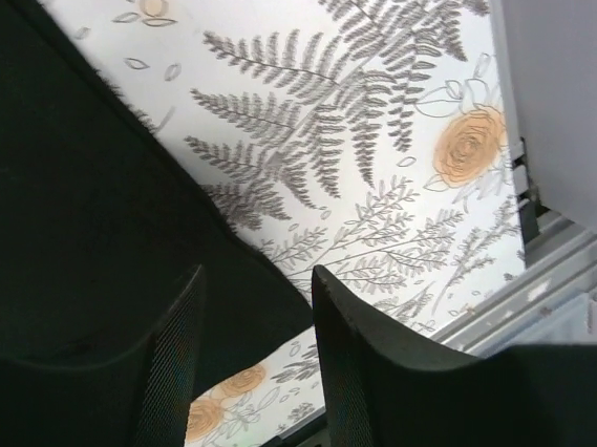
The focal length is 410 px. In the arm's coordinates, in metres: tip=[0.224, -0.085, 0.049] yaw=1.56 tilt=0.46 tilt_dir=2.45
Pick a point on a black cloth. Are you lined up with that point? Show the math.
Black cloth: pixel (66, 222)
Spot straight below the gripper: (231, 222)
Gap right in the image ≈ -0.065 m
Gap up in the image ≈ 0.012 m
Image right, in the arm's axes = (cos(yaw), sin(yaw)) = (cos(1.56), sin(1.56)) = (0.011, 1.000)
Image up, in the arm's axes = (-sin(yaw), cos(yaw)) = (-1.000, 0.011)
Move = gap right × image right + gap up × image up = -0.065 × (0.011, 1.000) + 0.012 × (-1.000, 0.011) = (-0.013, -0.065) m
Goal = tip + move = (0.224, -0.085) + (-0.013, -0.065) = (0.211, -0.150) m
Length of the move = √((-0.013)² + (-0.065)²) = 0.066 m
Lined up (within 0.02 m)? 0.066 ≥ 0.02, so no
